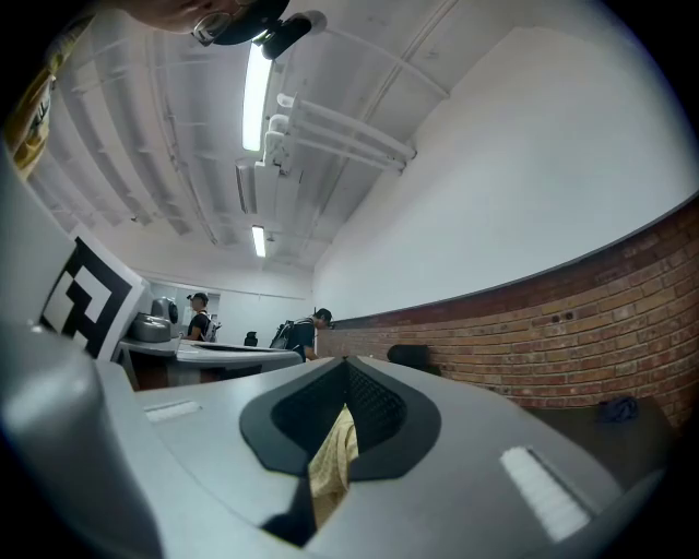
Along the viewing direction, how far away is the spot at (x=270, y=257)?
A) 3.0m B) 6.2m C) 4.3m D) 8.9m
C
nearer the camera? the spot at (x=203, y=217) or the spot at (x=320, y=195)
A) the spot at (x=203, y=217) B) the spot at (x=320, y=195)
B
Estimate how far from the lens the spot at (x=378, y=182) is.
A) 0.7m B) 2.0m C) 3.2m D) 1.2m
B
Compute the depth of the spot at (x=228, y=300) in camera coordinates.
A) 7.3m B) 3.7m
B
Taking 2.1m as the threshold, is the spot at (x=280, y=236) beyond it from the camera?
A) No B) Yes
B
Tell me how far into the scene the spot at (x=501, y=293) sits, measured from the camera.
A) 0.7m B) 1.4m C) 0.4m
A
